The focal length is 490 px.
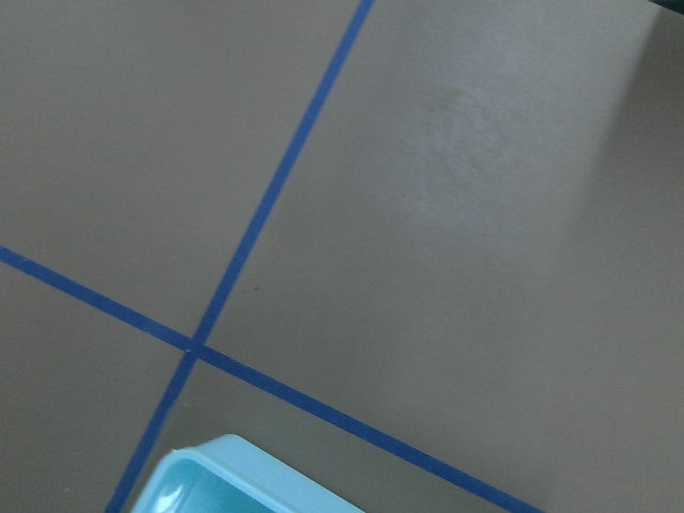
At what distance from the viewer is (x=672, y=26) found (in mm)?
397

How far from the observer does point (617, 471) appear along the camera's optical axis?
34.7 centimetres

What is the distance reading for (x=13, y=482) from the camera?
0.340 meters

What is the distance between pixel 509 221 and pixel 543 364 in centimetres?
10.8

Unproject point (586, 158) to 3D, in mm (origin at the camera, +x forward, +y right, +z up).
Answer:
(381, 188, 74)

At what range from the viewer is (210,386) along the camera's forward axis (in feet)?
1.156

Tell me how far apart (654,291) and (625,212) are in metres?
0.062

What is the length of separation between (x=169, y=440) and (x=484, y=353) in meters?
0.233

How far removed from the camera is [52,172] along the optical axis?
375 mm

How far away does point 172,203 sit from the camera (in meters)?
0.373

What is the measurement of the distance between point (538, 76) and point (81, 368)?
41.0 cm

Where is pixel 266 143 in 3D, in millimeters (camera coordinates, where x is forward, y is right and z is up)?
(381, -58, 86)

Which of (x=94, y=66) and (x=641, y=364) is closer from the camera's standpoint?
(x=641, y=364)

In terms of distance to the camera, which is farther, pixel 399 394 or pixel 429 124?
pixel 429 124

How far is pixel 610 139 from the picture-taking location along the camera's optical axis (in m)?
0.383

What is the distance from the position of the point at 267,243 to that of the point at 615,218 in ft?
0.865

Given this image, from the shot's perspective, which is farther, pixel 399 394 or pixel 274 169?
pixel 274 169

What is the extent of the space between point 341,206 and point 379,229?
34 millimetres

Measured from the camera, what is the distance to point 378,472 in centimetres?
34.5

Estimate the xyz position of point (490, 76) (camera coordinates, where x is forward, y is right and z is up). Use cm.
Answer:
(39.0, 11.7, 14.1)

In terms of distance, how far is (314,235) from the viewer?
37.0 centimetres
